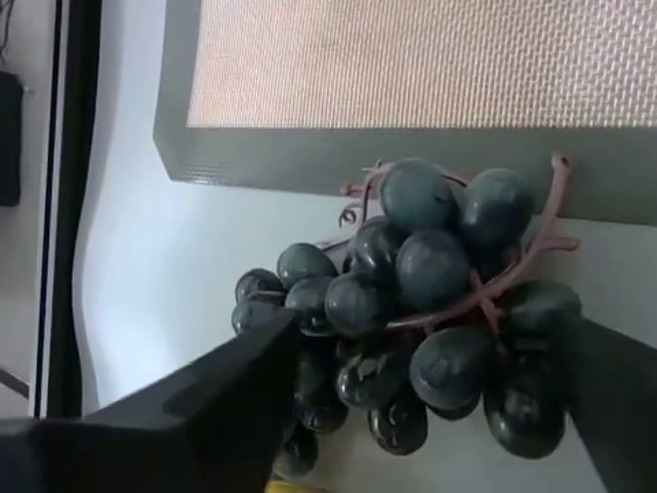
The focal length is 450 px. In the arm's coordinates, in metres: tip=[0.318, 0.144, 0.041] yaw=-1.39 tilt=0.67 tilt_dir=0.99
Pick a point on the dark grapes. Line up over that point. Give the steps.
Dark grapes: at (415, 319)
Going straight down, the gripper lands at: (426, 327)
Gap right in the picture ≈ -0.003 m
Gap up in the picture ≈ 0.003 m
Picture right, in the arm's axes = (cos(yaw), sin(yaw)) = (cos(-1.39), sin(-1.39)) = (0.180, -0.984)
Picture up, in the arm's axes = (-sin(yaw), cos(yaw)) = (0.984, 0.180)
Move = gap right × picture right + gap up × picture up = -0.003 × (0.180, -0.984) + 0.003 × (0.984, 0.180) = (0.002, 0.003) m
Target = tip + move = (0.318, 0.144) + (0.002, 0.003) = (0.320, 0.147) m
Distance to move = √(0.002² + 0.003²) = 0.004 m
Already lined up (within 0.02 m)? 0.004 < 0.02, so yes
